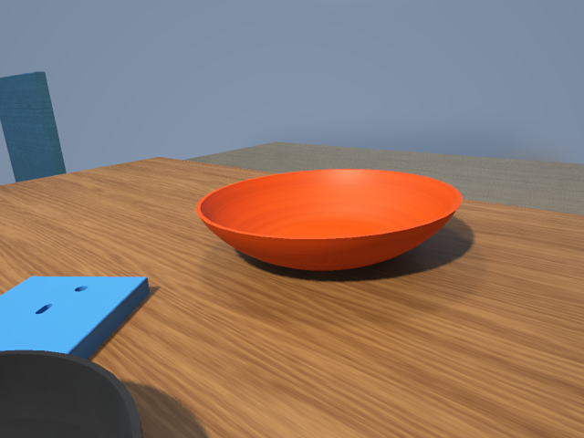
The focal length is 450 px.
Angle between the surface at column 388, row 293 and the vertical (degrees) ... 90 degrees
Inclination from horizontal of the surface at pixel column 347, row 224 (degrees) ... 2 degrees
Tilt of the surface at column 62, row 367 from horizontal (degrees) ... 89 degrees
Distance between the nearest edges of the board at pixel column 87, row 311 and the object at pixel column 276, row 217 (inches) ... 1.8 inches
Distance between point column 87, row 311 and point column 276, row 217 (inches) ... 6.7 inches
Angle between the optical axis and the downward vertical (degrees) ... 73 degrees
